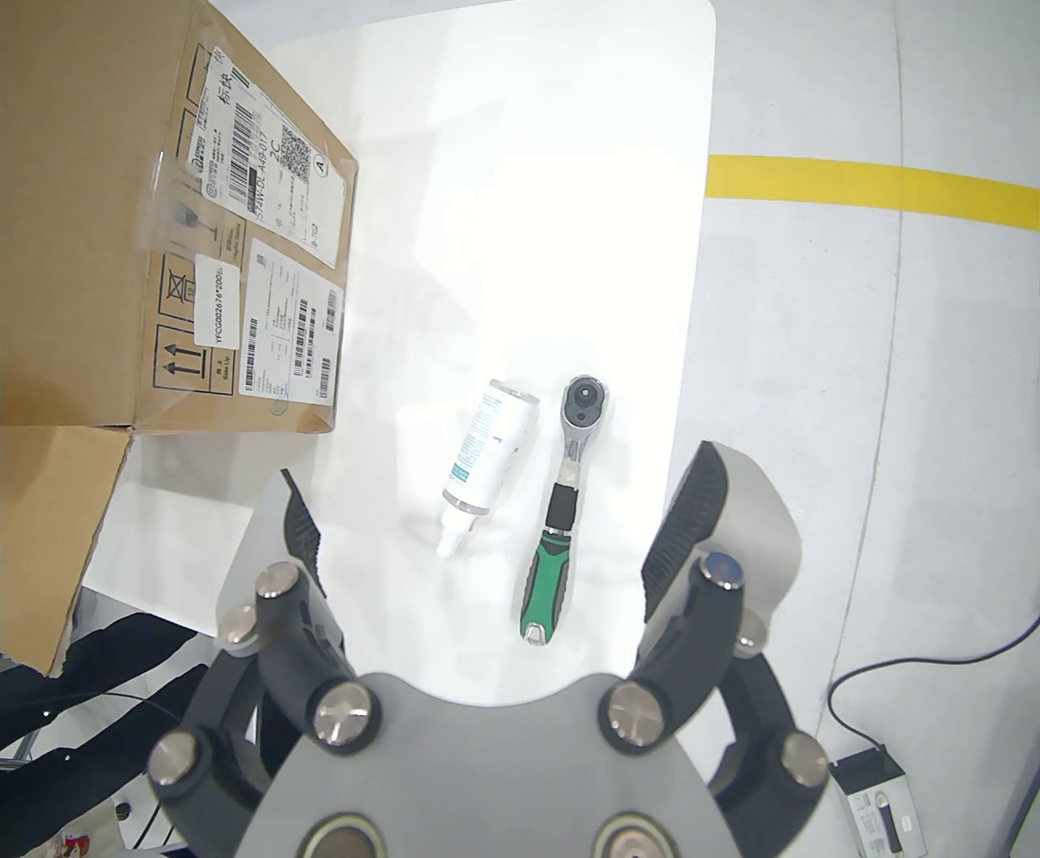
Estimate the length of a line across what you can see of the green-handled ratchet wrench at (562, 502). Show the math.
Real size ≈ 19.8 cm
Endpoints: (532, 643), (590, 376)
Size in pixels = √((590 − 532)² + (643 − 376)²) = 273 px
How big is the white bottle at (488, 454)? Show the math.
Real size ≈ 14.1 cm
Endpoints: (444, 557), (517, 389)
Size in pixels = √((517 − 444)² + (557 − 389)²) = 183 px
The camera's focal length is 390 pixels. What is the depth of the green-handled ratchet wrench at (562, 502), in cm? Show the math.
Distance = focal length × real size / size in pixels = 390 × 19.8 / 273 = 28.3 cm
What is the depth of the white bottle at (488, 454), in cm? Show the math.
Distance = focal length × real size / size in pixels = 390 × 14.1 / 183 = 30.0 cm
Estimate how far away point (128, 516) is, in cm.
40.6
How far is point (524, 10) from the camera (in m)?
0.293
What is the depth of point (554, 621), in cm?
28.8
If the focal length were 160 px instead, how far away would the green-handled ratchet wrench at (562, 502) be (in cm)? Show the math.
Distance = focal length × real size / size in pixels = 160 × 19.8 / 273 = 11.6 cm
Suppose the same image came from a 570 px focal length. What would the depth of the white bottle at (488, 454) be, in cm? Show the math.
Distance = focal length × real size / size in pixels = 570 × 14.1 / 183 = 43.9 cm
